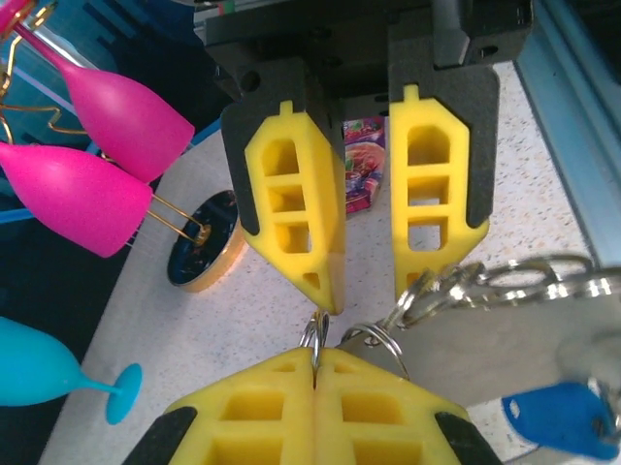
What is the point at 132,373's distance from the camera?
494mm

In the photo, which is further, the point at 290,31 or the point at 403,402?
the point at 290,31

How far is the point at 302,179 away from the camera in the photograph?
0.105 metres

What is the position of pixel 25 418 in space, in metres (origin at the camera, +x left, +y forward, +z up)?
(0.413, 0.542, -0.271)

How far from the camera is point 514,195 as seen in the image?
0.278m

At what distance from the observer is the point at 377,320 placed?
306 mm

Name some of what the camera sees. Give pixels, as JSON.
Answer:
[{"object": "blue key tag", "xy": [558, 417]}]

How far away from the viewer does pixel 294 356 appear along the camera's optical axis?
8.4cm

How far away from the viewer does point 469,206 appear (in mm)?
96

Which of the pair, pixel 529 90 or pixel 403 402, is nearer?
pixel 403 402

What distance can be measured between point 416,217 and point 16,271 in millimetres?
696

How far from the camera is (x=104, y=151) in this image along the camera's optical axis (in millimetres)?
369

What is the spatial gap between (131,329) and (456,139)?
1.921ft

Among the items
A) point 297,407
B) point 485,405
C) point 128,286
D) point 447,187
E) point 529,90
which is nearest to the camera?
point 297,407

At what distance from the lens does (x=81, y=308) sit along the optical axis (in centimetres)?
64.5

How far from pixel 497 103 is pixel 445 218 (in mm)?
30

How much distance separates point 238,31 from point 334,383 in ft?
0.299

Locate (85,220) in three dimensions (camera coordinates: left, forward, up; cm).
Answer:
(19.4, 32.3, 1.0)
